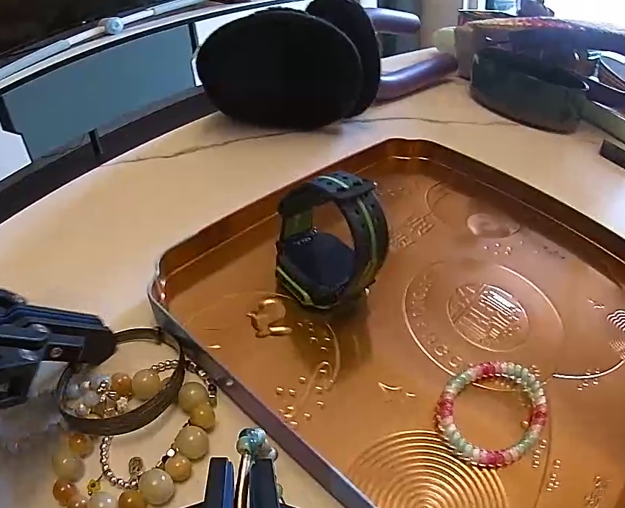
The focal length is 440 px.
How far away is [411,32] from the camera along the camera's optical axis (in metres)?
0.480

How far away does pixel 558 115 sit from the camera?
436mm

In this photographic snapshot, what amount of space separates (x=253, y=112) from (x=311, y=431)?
0.305m

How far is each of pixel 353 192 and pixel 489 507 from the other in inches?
5.49

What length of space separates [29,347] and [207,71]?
0.962 ft

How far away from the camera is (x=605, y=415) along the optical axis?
173mm

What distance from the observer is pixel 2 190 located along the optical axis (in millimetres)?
981

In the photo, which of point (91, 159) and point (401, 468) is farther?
point (91, 159)

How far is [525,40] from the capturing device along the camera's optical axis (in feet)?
1.566

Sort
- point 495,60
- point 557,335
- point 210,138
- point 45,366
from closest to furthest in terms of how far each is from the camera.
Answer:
point 45,366, point 557,335, point 210,138, point 495,60

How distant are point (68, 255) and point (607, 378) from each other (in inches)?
13.02

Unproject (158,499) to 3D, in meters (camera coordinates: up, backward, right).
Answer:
(-0.091, -0.141, -0.057)

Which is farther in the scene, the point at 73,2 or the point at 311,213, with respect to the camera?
the point at 73,2

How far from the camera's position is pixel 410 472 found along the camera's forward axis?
155 millimetres

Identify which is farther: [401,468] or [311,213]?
[311,213]

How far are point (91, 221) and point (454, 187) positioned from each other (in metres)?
0.267

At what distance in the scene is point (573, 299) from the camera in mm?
234

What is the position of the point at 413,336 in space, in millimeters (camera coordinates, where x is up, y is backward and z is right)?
(-38, -208, 49)

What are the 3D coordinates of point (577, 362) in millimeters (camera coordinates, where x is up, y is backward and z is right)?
(-47, -198, 140)

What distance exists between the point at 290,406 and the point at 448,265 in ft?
0.421

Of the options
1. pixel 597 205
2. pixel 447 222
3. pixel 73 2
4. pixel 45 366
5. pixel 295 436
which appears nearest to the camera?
pixel 295 436

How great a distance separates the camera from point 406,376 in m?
0.190

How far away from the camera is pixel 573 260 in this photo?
26.3 cm
